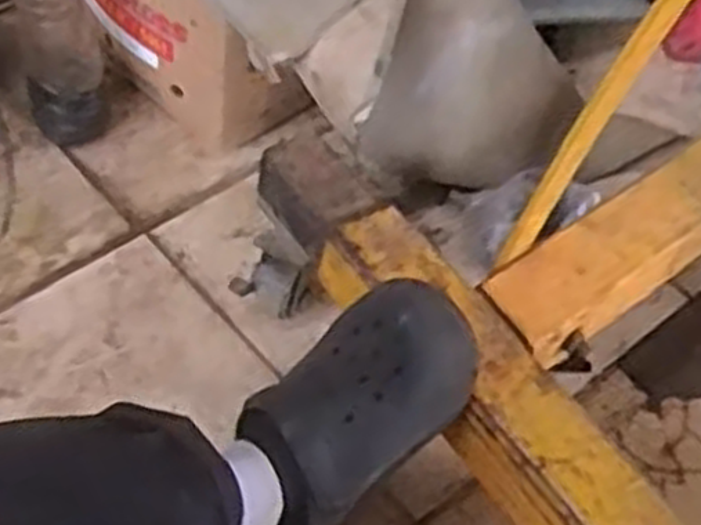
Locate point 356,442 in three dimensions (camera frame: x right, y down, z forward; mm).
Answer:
(2, 134, 796)

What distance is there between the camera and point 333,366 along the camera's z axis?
80.7 cm

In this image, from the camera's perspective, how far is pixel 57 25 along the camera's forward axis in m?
0.99

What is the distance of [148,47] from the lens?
1.09 meters

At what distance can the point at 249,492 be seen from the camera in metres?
0.77

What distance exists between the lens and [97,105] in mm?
1099

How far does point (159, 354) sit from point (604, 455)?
41.7 centimetres

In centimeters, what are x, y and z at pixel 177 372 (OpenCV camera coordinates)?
(-16.5, 10.4, 98.6)

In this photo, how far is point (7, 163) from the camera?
3.619 ft

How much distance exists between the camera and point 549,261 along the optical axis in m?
0.91

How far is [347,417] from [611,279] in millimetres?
268

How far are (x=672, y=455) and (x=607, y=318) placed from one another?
160mm

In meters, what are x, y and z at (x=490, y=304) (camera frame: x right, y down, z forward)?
(0.110, 0.033, 0.867)

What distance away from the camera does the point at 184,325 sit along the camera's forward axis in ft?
3.33

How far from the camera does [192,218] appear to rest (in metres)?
1.09
